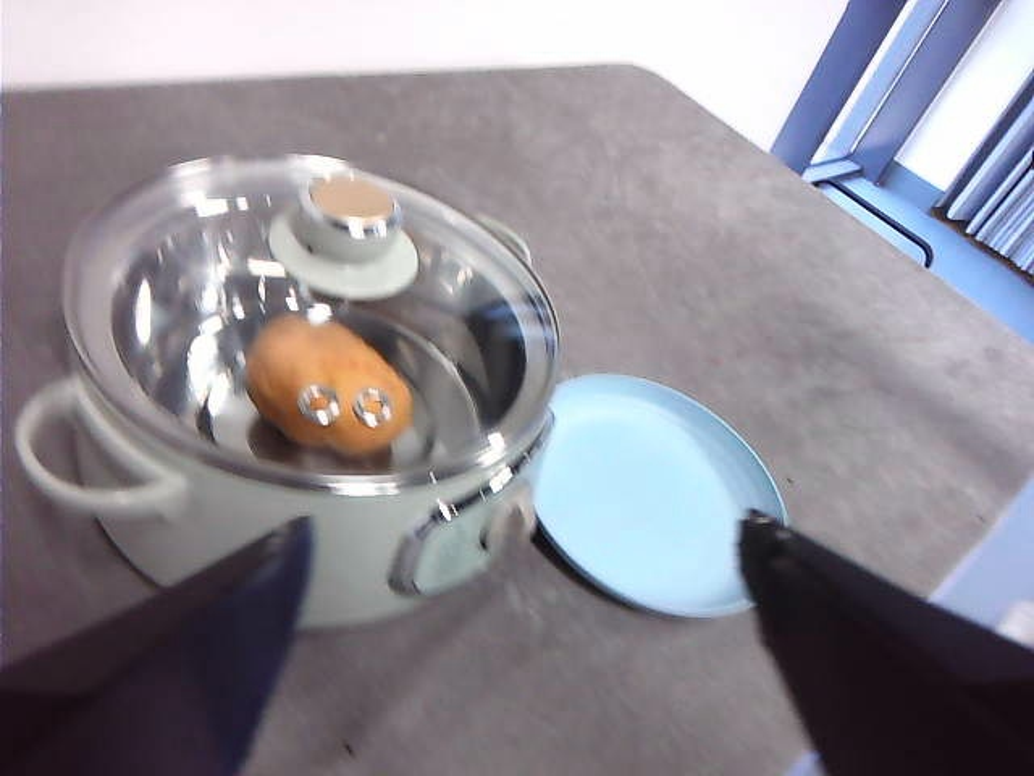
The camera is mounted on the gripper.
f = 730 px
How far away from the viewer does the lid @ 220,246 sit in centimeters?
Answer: About 41.7 centimeters.
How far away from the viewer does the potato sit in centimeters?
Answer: About 39.1 centimeters.
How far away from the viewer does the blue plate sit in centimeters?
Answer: About 53.4 centimeters.
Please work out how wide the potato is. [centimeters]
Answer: About 6.6 centimeters.
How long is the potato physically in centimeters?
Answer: About 9.3 centimeters.
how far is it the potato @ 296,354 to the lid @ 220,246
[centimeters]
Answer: About 8.5 centimeters.
